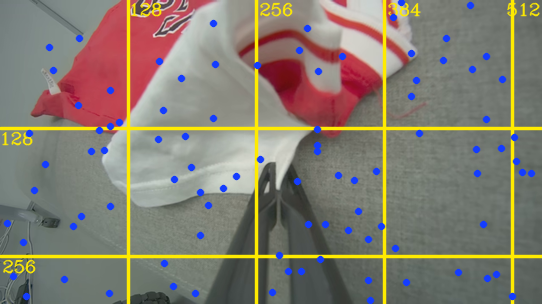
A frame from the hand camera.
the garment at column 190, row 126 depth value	3.7 inches
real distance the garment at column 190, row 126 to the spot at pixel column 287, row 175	1.9 inches
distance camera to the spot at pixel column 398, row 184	3.1 inches
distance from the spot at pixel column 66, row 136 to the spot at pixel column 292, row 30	12.8 inches
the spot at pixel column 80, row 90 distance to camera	9.3 inches
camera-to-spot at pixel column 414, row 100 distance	3.2 inches
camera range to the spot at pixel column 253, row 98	3.2 inches
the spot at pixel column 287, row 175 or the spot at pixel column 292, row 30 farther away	The spot at pixel column 287, row 175
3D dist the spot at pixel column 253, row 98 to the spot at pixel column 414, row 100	2.5 inches
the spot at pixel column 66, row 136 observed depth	10.0 inches
